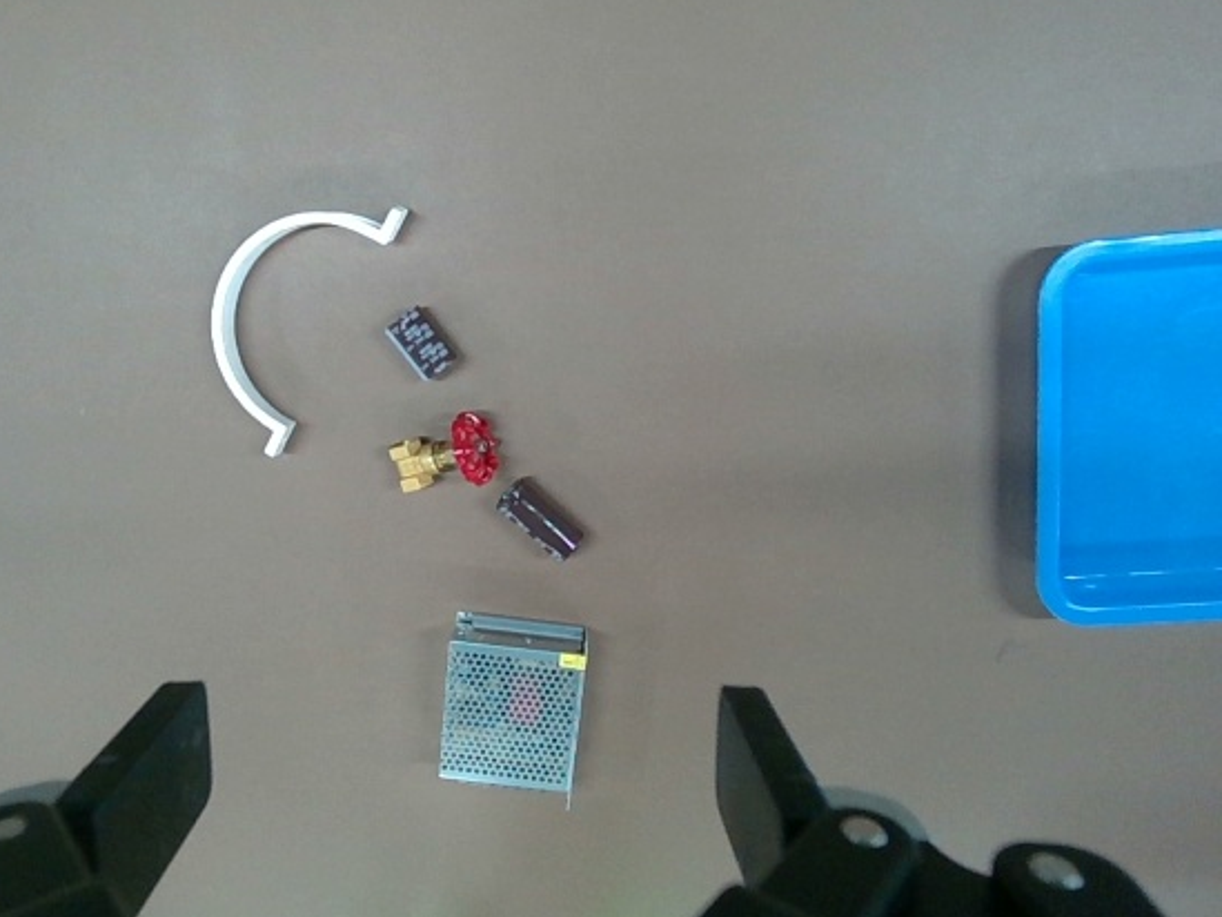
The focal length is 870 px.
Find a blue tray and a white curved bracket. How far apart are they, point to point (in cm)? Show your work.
Blue tray: at (1129, 308), depth ≈ 58.2 cm
White curved bracket: at (383, 232), depth ≈ 58.9 cm
Gap in the image plane ≈ 51.0 cm
Depth gap = 58.9 − 58.2 = 0.7 cm
Distance = √(gap in the image plane² + depth gap²) = √(51.0² + 0.7²) = 51.0 cm
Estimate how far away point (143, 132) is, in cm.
61.2
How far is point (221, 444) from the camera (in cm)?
64.6
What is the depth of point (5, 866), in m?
0.10
